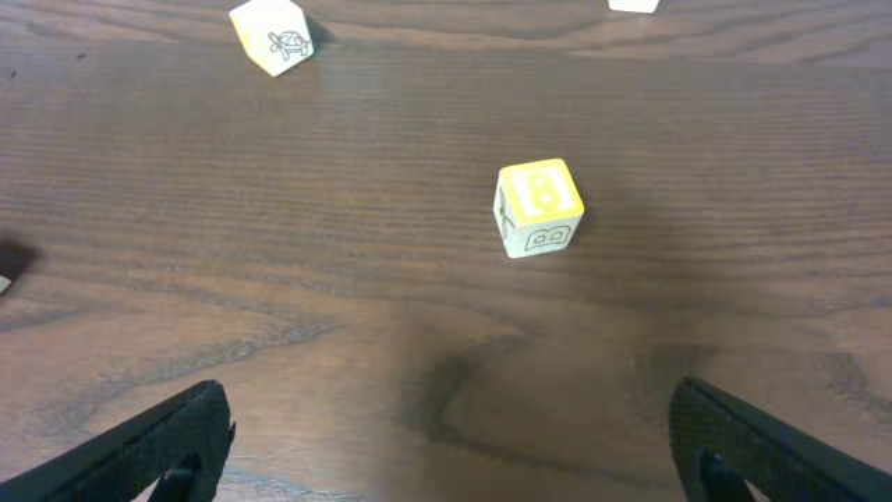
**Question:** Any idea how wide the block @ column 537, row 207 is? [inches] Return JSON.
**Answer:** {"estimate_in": 1.5}

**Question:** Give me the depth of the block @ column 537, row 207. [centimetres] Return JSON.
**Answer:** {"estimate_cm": 18.8}

